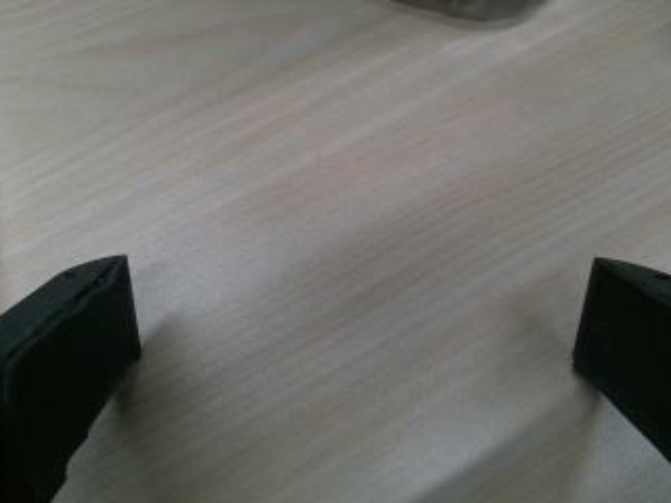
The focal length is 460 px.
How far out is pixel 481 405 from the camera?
0.314 ft

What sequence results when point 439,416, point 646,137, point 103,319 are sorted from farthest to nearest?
point 646,137
point 439,416
point 103,319

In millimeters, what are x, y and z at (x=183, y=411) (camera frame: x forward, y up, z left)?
(93, -33, 32)

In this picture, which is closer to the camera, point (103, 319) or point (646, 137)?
point (103, 319)

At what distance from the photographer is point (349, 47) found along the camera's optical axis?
0.14 metres

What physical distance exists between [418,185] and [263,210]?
40 mm

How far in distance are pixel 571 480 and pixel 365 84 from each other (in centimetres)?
10.9

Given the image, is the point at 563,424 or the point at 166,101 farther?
the point at 166,101

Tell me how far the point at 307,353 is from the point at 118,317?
40 millimetres

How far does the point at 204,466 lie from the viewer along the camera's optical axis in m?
0.09

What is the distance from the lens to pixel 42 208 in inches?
4.40

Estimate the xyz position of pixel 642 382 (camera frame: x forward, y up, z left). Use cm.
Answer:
(7.5, -2.1, -4.9)

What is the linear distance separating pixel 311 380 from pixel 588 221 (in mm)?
78

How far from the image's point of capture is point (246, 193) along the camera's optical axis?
115mm

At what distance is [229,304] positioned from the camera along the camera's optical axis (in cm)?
10.3

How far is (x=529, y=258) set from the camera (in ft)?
0.36

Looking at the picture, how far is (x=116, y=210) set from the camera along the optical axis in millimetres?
112

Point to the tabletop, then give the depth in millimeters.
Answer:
[342,210], 114 millimeters
